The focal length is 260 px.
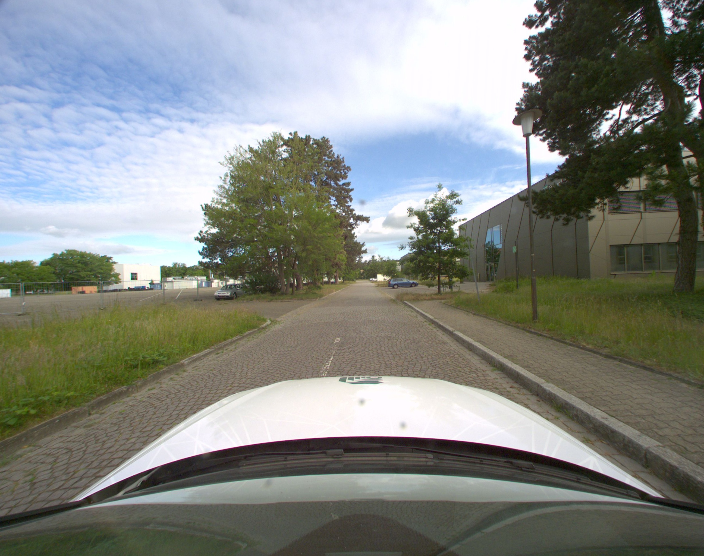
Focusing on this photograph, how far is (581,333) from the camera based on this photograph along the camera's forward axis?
5366 mm

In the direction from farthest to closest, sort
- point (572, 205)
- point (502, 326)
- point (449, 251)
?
point (449, 251) → point (572, 205) → point (502, 326)

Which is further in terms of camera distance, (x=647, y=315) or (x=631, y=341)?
(x=647, y=315)

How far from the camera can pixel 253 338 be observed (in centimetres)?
773

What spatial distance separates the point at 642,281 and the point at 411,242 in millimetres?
15192

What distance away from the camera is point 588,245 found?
66.7ft

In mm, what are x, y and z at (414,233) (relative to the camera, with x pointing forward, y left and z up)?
(16883, -3660, 2751)

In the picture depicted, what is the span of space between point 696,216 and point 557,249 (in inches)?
584

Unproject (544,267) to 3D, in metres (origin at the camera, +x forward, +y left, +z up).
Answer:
(25.34, -18.02, 0.81)

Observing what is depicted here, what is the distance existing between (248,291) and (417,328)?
1914 centimetres

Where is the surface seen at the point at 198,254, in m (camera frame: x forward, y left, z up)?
(29.07, 17.53, 2.37)

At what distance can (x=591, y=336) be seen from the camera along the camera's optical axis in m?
5.19

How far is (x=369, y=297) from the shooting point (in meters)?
22.0

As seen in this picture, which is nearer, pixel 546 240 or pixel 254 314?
pixel 254 314

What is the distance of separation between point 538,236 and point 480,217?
13.8 meters

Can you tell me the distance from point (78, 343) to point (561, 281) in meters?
24.0

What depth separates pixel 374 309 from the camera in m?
12.8

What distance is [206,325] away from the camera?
23.5 feet

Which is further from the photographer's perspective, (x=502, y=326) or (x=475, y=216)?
(x=475, y=216)

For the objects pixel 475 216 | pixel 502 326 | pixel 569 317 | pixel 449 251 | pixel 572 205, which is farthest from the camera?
pixel 475 216

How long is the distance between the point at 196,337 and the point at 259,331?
237 cm

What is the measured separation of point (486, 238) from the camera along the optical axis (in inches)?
1466

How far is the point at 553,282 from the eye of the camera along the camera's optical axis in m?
19.1
